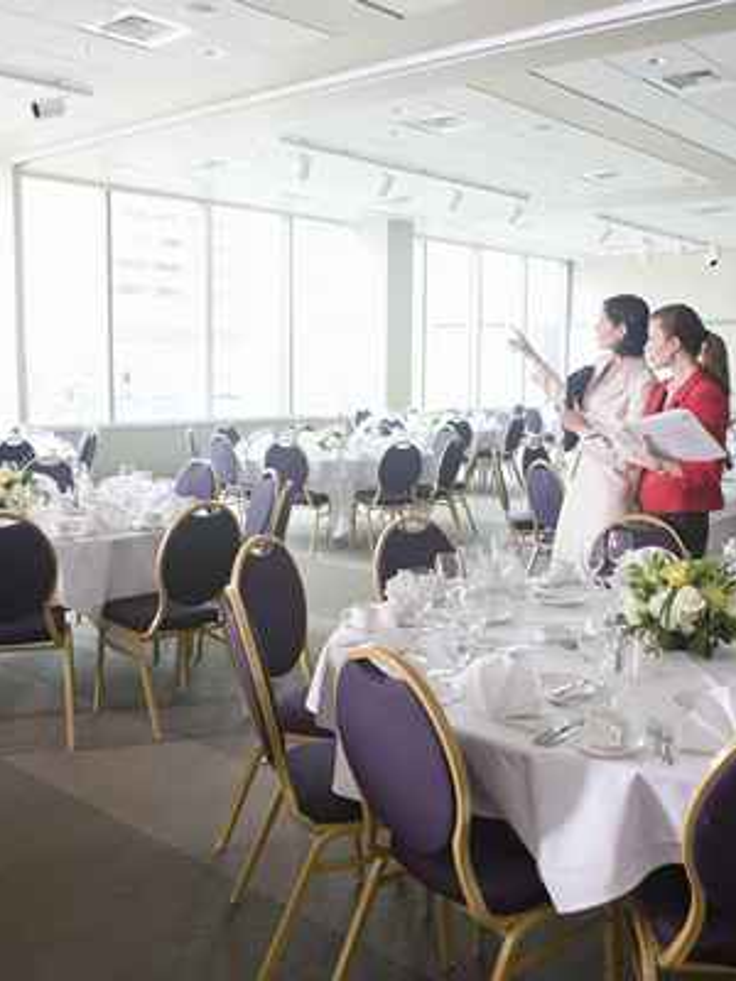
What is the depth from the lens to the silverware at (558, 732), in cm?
236.5
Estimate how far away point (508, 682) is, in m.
2.46
